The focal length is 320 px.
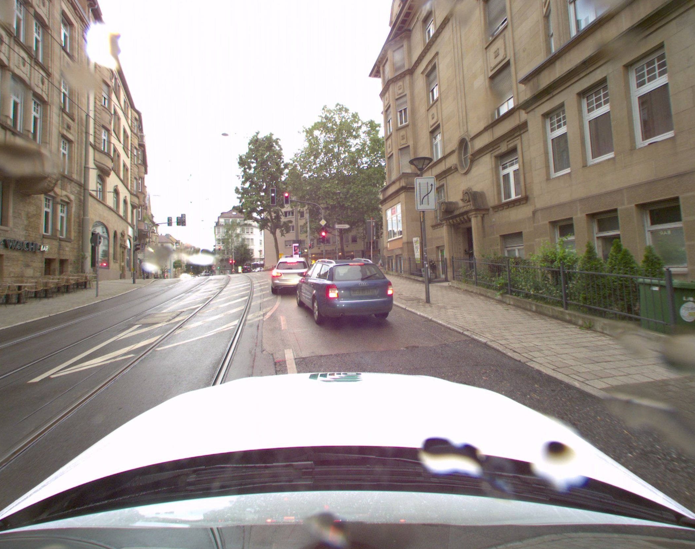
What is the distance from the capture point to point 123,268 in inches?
1127

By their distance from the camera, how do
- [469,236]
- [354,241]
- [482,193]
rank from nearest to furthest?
[482,193] → [469,236] → [354,241]

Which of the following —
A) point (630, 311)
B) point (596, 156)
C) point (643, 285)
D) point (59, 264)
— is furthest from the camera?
point (59, 264)

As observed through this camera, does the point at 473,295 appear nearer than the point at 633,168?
No

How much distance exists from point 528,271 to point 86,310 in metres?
13.9

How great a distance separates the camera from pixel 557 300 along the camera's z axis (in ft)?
25.0

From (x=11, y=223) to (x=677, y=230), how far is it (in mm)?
21597

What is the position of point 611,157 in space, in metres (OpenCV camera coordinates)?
(6.34, -2.82, 7.90)

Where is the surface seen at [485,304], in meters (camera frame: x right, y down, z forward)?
(3.75, 0.78, 9.05)

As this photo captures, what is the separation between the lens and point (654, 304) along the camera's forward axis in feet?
17.4

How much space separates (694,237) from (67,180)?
24982 millimetres

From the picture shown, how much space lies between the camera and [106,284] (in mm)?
19780

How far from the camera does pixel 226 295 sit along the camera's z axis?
13.0 metres

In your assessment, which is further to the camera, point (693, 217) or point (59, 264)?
point (59, 264)

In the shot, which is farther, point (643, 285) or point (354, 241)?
point (354, 241)

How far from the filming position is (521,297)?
8511 mm

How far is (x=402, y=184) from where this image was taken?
19.5 meters

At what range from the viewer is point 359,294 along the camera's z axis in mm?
6812

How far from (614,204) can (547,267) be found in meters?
2.23

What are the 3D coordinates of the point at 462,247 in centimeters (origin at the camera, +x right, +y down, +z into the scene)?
(550, -135, 1571)

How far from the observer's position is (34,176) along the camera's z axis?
13.1m

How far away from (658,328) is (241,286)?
51.0 feet

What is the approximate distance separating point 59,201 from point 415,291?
755 inches
